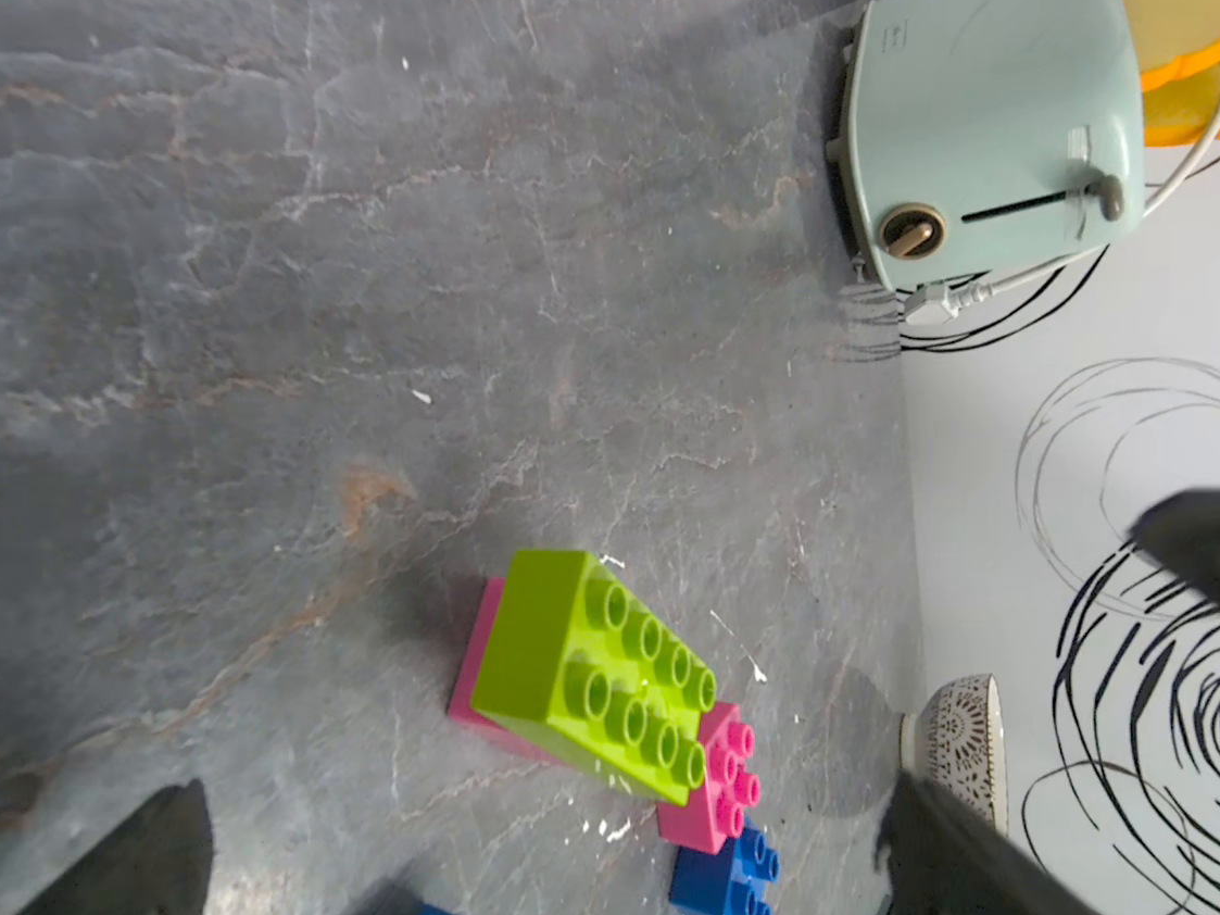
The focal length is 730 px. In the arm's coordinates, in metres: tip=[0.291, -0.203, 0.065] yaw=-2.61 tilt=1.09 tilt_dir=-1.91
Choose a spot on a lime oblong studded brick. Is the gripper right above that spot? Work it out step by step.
Lime oblong studded brick: pixel (590, 681)
Where the gripper would land: (271, 739)
Offset right in the picture ≈ 0.037 m
Offset up in the picture ≈ 0.007 m
Picture right, in the arm's axes = (cos(yaw), sin(yaw)) = (cos(-2.61), sin(-2.61)) = (-0.862, -0.507)
Picture up, in the arm's axes = (-sin(yaw), cos(yaw)) = (0.507, -0.862)
Move = offset right × picture right + offset up × picture up = 0.037 × (-0.862, -0.507) + 0.007 × (0.507, -0.862) = (-0.028, -0.025) m
Target = tip + move = (0.291, -0.203) + (-0.028, -0.025) = (0.263, -0.228) m
Distance to move = √((-0.028)² + (-0.025)²) = 0.038 m
Lined up (within 0.02 m)? 0.038 ≥ 0.02, so no
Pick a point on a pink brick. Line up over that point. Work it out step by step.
Pink brick: pixel (706, 822)
Where the gripper would land: (271, 739)
Offset right in the picture ≈ 0.143 m
Offset up in the picture ≈ -0.053 m
Picture right, in the arm's axes = (cos(yaw), sin(yaw)) = (cos(-2.61), sin(-2.61)) = (-0.862, -0.507)
Picture up, in the arm's axes = (-sin(yaw), cos(yaw)) = (0.507, -0.862)
Move = offset right × picture right + offset up × picture up = 0.143 × (-0.862, -0.507) + (-0.053) × (0.507, -0.862) = (-0.150, -0.027) m
Target = tip + move = (0.291, -0.203) + (-0.150, -0.027) = (0.141, -0.230) m
Distance to move = √((-0.150)² + (-0.027)²) = 0.152 m
Already lined up (within 0.02 m)? 0.152 ≥ 0.02, so no
